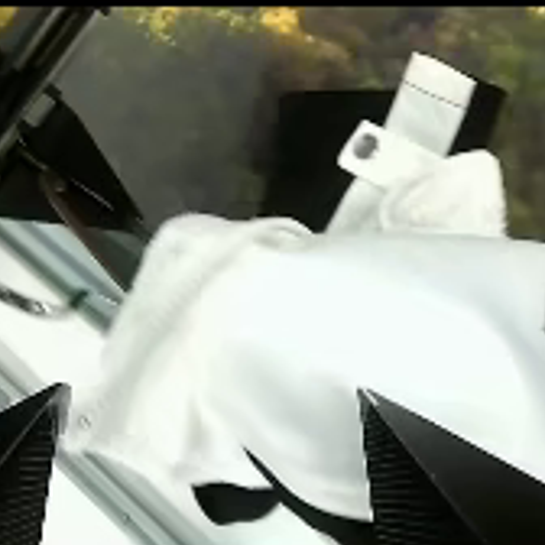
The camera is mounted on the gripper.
point (121, 137) camera range: 502 millimeters.
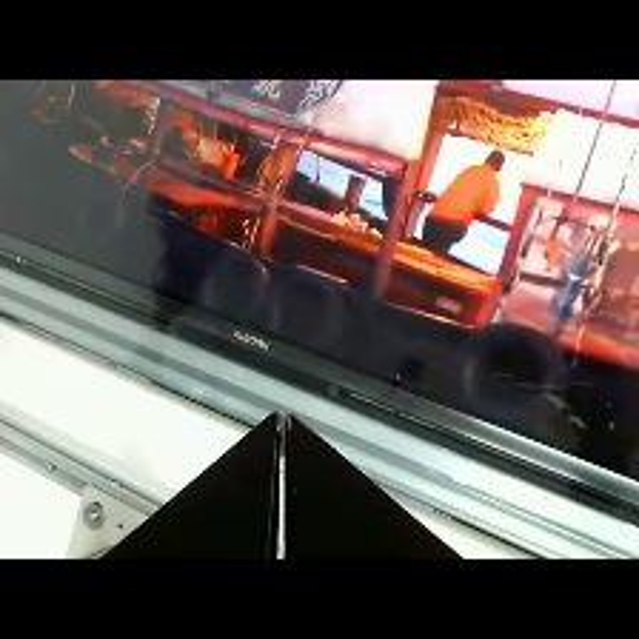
point (395, 343) camera range: 420 millimeters.
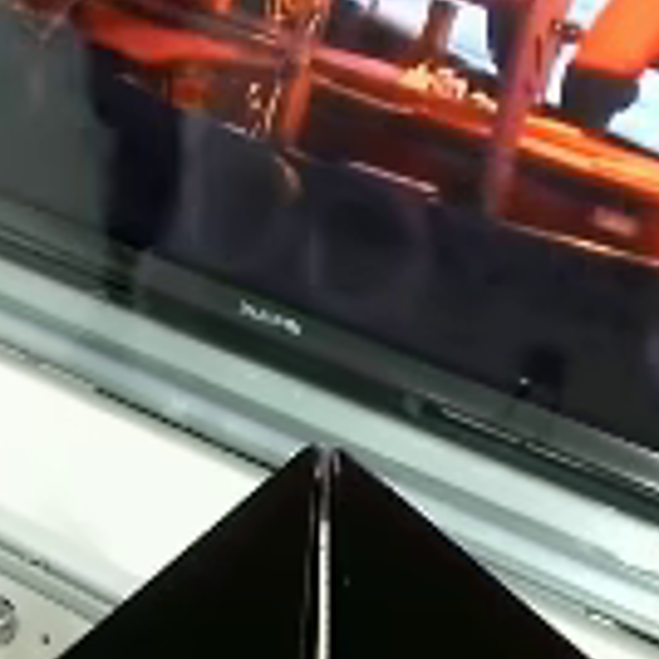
point (390, 317) camera range: 442 millimeters.
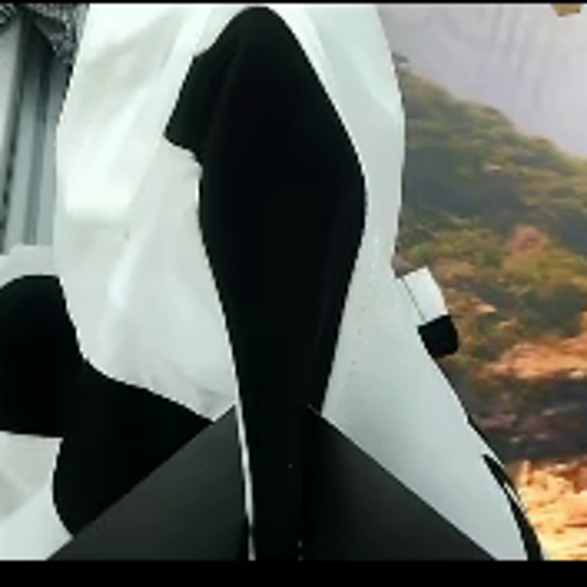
point (18, 280) camera range: 460 millimeters.
